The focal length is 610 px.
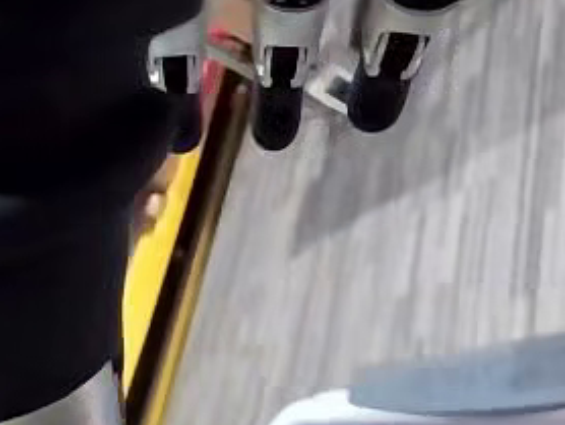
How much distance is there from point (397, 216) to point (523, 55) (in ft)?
1.117

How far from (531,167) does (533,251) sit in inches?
5.77

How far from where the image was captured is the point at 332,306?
4.365ft

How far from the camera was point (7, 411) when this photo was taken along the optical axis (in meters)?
0.056

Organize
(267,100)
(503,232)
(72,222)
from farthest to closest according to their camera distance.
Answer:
(503,232) → (267,100) → (72,222)

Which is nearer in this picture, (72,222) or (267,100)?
(72,222)

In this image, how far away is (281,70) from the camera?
19.1 centimetres

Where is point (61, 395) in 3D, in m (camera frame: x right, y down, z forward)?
(-0.022, 0.019, 0.059)

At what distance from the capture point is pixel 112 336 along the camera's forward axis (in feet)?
0.217

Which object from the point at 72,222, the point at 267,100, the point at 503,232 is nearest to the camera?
the point at 72,222

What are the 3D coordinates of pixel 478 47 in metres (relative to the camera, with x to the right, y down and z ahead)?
(0.361, -0.306, 1.298)

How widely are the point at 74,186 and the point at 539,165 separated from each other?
1.044m

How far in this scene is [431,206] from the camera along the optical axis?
1.193 metres

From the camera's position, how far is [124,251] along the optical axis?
0.217 feet

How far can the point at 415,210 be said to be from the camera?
48.52 inches

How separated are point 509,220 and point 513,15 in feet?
1.438

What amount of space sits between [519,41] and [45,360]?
125.8 centimetres

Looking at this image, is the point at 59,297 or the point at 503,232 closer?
the point at 59,297

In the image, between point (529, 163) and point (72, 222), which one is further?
point (529, 163)

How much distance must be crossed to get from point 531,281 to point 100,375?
937mm

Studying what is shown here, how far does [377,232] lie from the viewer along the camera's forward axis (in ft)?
4.284

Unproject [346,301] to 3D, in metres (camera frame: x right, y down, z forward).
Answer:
(0.127, 0.184, 1.291)

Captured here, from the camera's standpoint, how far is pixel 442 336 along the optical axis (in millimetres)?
1015
